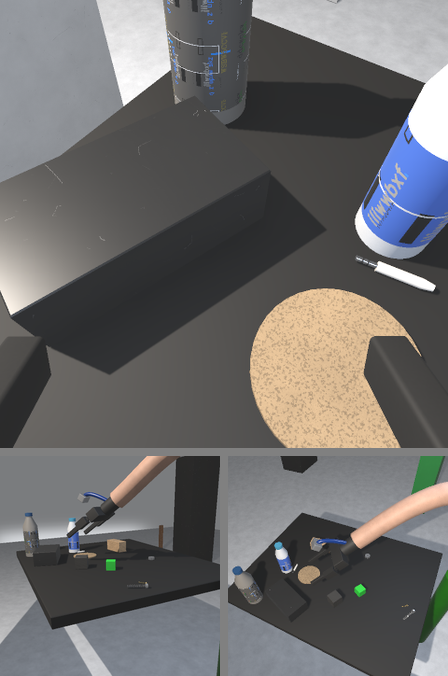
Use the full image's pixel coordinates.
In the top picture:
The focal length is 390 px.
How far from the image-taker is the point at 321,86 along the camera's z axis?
1.143ft

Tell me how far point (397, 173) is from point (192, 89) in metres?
0.162

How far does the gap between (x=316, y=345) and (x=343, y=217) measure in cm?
9.6

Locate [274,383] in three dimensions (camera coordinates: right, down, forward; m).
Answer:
(0.027, 0.086, 0.206)

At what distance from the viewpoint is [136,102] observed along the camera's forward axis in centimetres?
33.4

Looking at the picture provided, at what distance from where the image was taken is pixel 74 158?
23.1 centimetres

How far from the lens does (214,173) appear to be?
0.226 metres

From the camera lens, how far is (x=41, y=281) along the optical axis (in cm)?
18.7

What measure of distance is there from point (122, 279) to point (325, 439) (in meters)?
0.133

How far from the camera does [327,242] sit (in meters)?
0.260

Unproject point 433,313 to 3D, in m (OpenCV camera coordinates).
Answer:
(0.126, 0.054, 0.233)

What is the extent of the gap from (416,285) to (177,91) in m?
0.221

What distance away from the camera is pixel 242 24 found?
25.7cm

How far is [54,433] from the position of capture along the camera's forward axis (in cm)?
19.6

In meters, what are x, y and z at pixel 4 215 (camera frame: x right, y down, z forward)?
(-0.119, -0.005, 0.208)

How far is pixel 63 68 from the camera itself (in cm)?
57.1

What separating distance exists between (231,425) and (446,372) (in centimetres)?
12.3

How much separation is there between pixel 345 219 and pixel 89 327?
18.1cm
